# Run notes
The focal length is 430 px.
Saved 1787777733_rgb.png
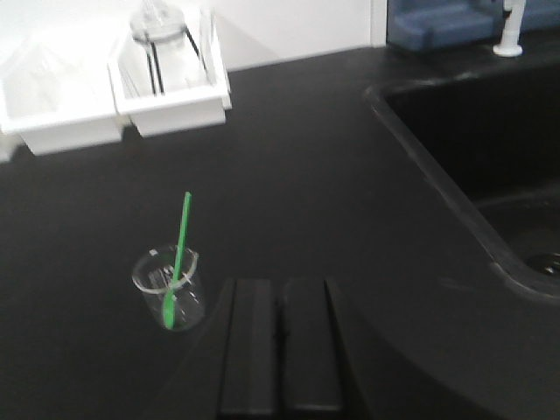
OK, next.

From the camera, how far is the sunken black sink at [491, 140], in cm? That's 75.6 cm.
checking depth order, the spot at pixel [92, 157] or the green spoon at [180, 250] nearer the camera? The green spoon at [180, 250].
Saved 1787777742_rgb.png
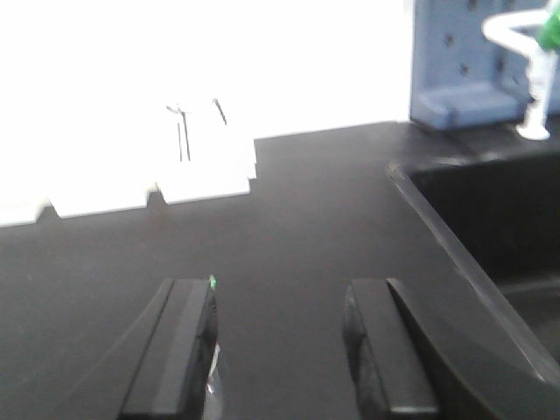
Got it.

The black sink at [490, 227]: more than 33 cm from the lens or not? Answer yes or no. yes
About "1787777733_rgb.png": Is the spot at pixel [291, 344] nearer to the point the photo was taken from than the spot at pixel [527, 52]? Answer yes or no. yes
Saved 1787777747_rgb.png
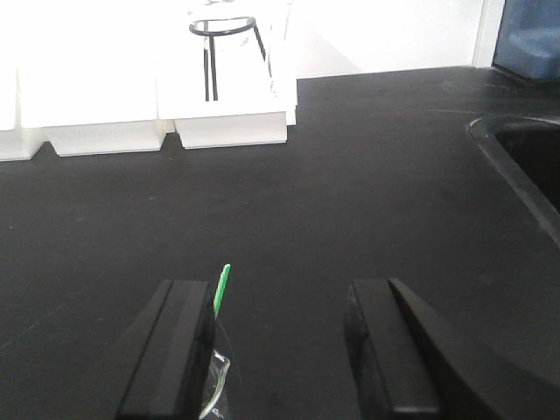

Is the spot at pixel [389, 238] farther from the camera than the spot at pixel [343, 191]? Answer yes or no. no
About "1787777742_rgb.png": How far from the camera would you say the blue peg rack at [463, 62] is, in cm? 74.8 cm or so.
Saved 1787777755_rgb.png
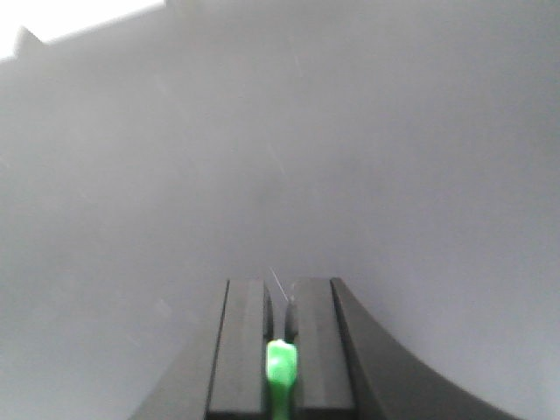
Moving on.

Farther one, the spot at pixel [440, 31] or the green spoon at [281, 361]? The farther one is the spot at pixel [440, 31].
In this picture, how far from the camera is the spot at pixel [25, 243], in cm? Approximately 27.4 cm.
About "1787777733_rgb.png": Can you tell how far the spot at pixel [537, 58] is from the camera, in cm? About 70.0 cm.
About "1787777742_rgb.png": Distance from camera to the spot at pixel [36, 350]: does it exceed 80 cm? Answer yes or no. no
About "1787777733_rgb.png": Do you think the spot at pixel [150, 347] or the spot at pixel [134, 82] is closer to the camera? I'd say the spot at pixel [150, 347].
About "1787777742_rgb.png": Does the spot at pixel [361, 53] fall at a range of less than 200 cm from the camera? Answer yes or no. yes
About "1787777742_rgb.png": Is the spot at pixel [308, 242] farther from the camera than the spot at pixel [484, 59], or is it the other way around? The spot at pixel [484, 59] is further away.
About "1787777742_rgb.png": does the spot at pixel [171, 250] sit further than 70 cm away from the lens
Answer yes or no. no
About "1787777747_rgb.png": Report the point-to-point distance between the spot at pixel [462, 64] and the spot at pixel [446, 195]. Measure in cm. My estimate is 35.3 cm.
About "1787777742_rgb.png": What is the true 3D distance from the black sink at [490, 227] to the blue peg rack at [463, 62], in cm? About 28.7 cm, straight-line.
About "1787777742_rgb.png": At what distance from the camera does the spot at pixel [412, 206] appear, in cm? About 58.8 cm.
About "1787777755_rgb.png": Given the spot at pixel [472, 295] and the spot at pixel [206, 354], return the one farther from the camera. The spot at pixel [472, 295] lies farther out.
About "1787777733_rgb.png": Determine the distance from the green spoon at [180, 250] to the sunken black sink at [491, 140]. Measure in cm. About 62.1 cm.
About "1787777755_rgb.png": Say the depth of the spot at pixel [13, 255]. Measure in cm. Close to 27.3 cm.
